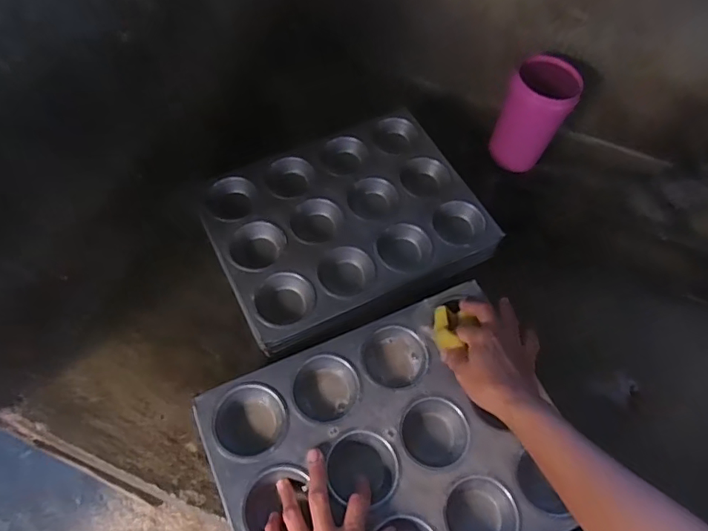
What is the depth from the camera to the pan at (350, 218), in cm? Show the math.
Edge pixels: (227, 279), (462, 178)
True size across the view ≈ 32.0 cm
Size in the image = √((462 - 227)² + (279 - 178)²) = 256 px
Focal length ≈ 520 px
Distance from the camera = focal length · true size / size in the image = 520 · 32.0 / 256 = 65.0 cm
